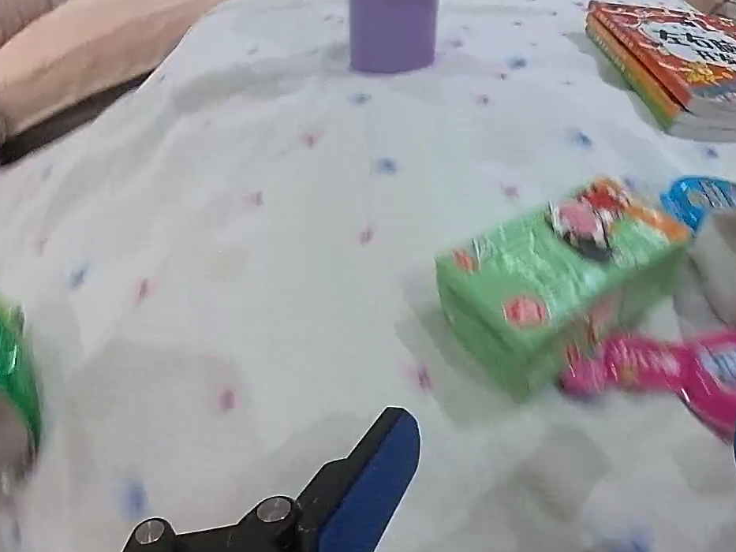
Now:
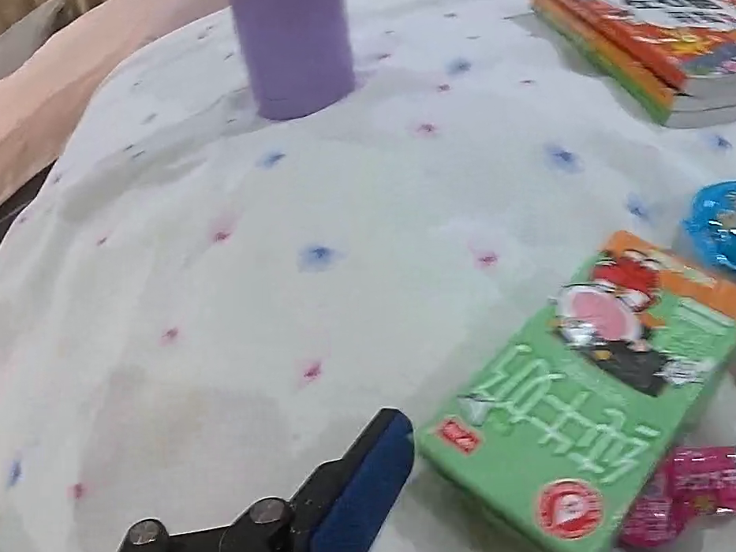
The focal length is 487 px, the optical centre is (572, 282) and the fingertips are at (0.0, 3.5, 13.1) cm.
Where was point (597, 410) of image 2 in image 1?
[562, 268]
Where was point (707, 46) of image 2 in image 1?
[717, 79]
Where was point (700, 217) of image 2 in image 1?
[675, 193]
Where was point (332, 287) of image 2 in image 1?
[393, 188]
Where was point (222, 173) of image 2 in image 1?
[315, 100]
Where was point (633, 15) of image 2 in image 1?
[664, 47]
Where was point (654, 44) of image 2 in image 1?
[673, 70]
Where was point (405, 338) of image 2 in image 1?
[440, 226]
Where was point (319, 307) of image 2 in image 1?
[382, 199]
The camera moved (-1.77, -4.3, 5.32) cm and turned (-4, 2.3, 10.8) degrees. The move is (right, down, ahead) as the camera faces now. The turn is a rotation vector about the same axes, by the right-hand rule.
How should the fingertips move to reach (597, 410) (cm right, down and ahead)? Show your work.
Match in image 1: (562, 268)
Lens distortion: small
With the camera's turn undone = (562, 268) rotated by (4, -2.3, -10.8) degrees = (537, 238)
Disparity in y = 238 - 410 = -172 px
Pixels from centre = 238 - 282 = -44 px
Depth = (focal length * move down - pixels from centre * move ahead) / disparity = (487 * (-4.3) - (-44) * 5.32) / (-172) = (-2094.1 - (-234.08)) / (-172) = -1860.02 / (-172) = 10.8 cm
Right of the camera = (x - centre x) * depth / focal length = (597 - 572) * 10.8 / 487 = 0.6 cm
Down from the camera = (y - centre y) * depth / focal length = (410 - 282) * 10.8 / 487 = 2.8 cm
From the fingertips = (right, down, depth) - fingertips = (0.6, 2.8, 10.8) - (0.0, 3.5, 13.1) = (0.6, -0.7, -2.3) cm
Between the fingers? maybe
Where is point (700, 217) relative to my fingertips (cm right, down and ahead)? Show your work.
Match in image 1: (675, 193)
Lens distortion: small
With the camera's turn undone = (675, 193) rotated by (4, -2.3, -10.8) degrees = (635, 142)
Disparity in y = 142 - 217 = -75 px
Pixels from centre = 142 - 282 = -140 px
Depth = (focal length * move down - pixels from centre * move ahead) / disparity = (487 * (-4.3) - (-140) * 5.32) / (-75) = (-2094.1 - (-744.8)) / (-75) = -1349.3 / (-75) = 18.0 cm
Right of the camera: about 4.9 cm
Down from the camera: about -2.5 cm
From the fingertips = (right, down, depth) - fingertips = (4.9, -2.5, 18.0) - (0.0, 3.5, 13.1) = (4.9, -6.0, 4.9) cm
Between the fingers? no
